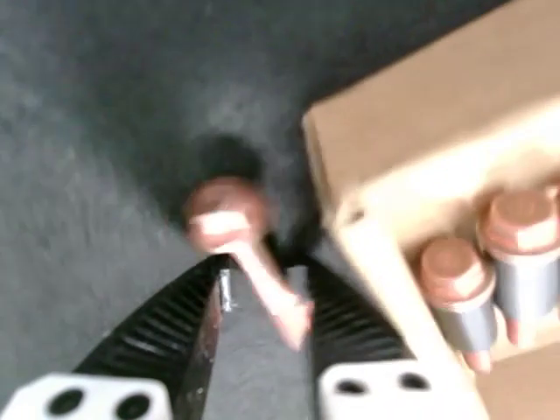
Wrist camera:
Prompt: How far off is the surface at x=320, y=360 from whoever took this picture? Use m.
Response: 0.084 m

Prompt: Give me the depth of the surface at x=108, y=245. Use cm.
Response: 12.5 cm

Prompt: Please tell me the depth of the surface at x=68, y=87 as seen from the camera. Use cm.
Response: 10.0 cm

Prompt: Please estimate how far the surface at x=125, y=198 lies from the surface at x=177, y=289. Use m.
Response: 0.032 m

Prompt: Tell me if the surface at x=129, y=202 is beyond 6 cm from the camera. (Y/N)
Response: Y

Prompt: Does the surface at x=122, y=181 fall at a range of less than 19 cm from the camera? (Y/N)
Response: Y

